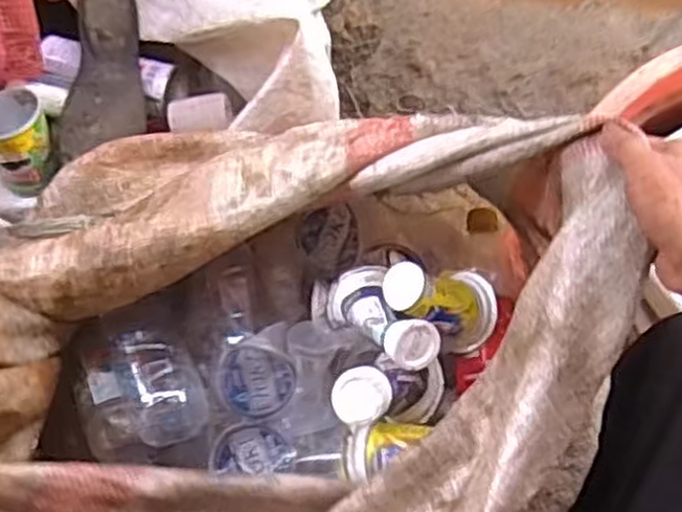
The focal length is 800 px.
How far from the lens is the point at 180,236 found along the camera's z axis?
2.144 ft

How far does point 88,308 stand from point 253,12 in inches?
14.52

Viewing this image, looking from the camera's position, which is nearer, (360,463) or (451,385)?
(360,463)

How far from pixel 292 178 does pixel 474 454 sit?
25.3 centimetres

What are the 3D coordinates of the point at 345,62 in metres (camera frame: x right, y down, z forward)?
(0.011, -0.297, 1.262)

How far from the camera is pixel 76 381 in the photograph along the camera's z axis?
29.54 inches

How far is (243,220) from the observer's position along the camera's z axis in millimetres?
646

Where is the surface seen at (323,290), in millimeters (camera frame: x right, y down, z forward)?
(-13, 30, 688)

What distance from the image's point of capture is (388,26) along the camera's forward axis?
49.85 inches

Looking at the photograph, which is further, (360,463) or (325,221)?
(325,221)

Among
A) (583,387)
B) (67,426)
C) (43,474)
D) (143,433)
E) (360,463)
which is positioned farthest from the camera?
(67,426)

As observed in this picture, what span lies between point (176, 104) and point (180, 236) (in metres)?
0.33

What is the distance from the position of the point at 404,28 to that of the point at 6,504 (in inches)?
37.24

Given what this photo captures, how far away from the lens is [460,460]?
0.56 m

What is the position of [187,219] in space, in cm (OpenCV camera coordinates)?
(-12.0, -2.8, 65.6)

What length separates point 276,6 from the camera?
99.2 centimetres

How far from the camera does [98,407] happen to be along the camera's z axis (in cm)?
71.8

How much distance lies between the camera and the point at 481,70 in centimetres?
123.0

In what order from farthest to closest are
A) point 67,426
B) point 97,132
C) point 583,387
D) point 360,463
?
point 97,132 → point 67,426 → point 360,463 → point 583,387

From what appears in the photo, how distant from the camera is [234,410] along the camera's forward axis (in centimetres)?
68.0

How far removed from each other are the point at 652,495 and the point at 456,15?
95.7 cm

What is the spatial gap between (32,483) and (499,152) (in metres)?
0.38
